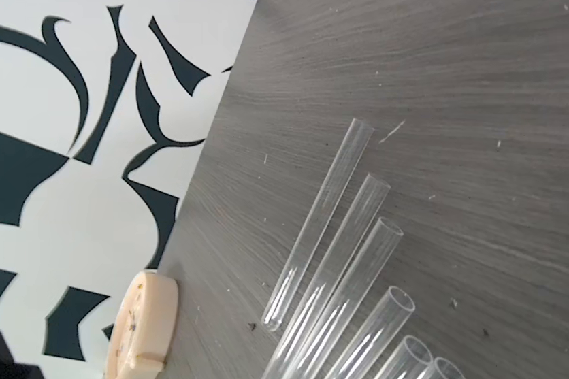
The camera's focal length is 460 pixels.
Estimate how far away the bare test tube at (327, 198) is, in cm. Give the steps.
True span ≈ 16.2 cm
Endpoints: (266, 328), (364, 121)
Apparent span = √((364 − 266)² + (328 − 121)²) = 229 px
Distance from the camera = focal length × true span ÷ apparent span = 460 × 16.2 ÷ 229 = 32.5 cm
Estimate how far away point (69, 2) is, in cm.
61.6
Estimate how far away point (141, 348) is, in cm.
50.0
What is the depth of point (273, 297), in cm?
35.2
